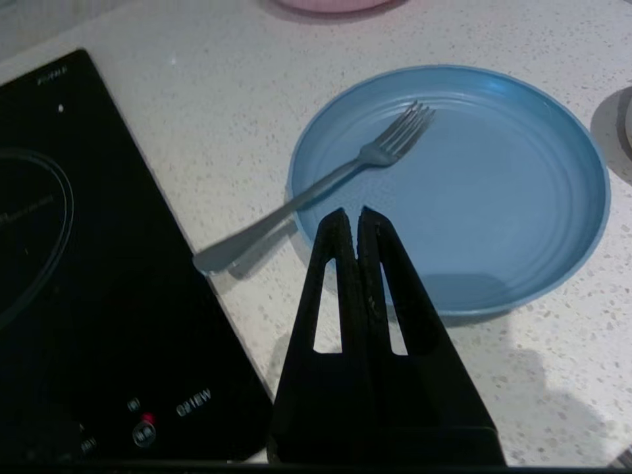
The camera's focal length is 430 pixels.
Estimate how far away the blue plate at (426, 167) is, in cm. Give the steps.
Real span ≈ 19.4 cm
Edge pixels: (322, 110), (588, 256)
Apparent span = √((588 − 322)² + (256 − 110)²) = 303 px
Distance from the camera = focal length × real span / apparent span = 430 × 19.4 / 303 = 27.5 cm
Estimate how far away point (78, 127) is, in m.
0.358
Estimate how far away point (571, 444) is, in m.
0.216
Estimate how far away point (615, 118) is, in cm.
30.3
